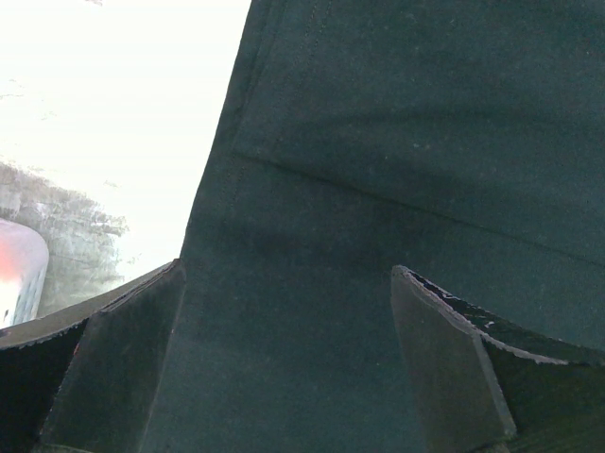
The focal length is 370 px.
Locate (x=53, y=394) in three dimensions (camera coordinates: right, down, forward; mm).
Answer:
(-48, 32, 71)

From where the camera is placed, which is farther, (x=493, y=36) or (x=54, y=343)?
(x=493, y=36)

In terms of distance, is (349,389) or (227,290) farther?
(349,389)

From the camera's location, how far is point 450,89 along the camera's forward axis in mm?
209

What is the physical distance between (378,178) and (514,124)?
0.09 meters

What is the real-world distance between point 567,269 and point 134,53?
0.968 feet

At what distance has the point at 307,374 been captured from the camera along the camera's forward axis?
250 millimetres

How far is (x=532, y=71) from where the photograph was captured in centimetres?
20.9

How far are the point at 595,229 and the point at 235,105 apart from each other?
0.781ft

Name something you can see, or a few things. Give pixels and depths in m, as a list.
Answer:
- black cloth (378, 142): 0.214 m

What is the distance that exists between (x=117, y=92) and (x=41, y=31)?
4.7 cm

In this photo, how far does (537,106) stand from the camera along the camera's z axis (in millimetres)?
214

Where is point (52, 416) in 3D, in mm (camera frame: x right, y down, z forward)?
(-49, 37, 71)

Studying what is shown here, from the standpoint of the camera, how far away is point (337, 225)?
0.23 m

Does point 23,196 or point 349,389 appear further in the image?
point 349,389

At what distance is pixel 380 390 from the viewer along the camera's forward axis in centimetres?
25.6

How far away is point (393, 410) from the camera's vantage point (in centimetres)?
26.0

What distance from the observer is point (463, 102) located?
0.692ft
